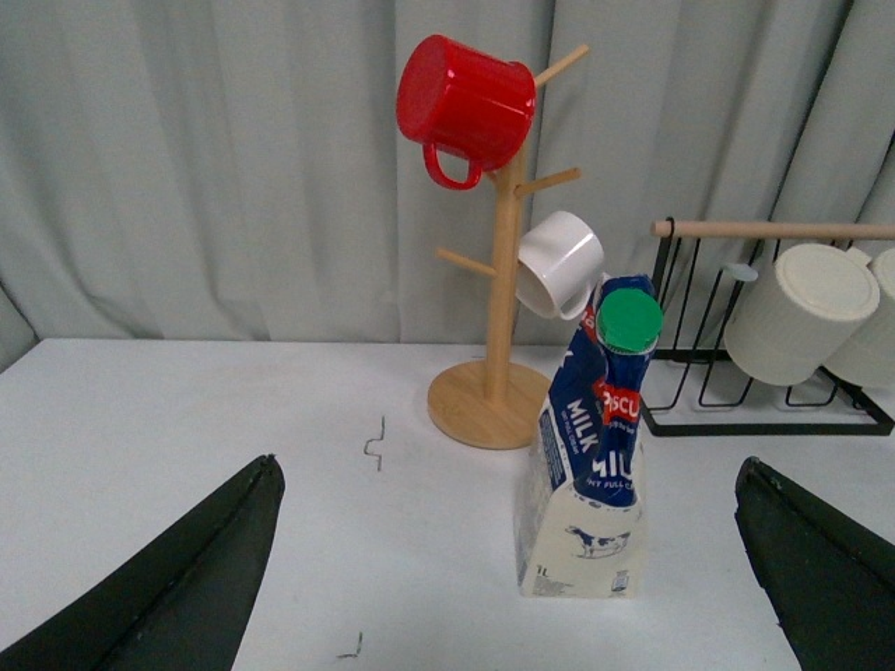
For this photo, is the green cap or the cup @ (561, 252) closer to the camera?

the green cap

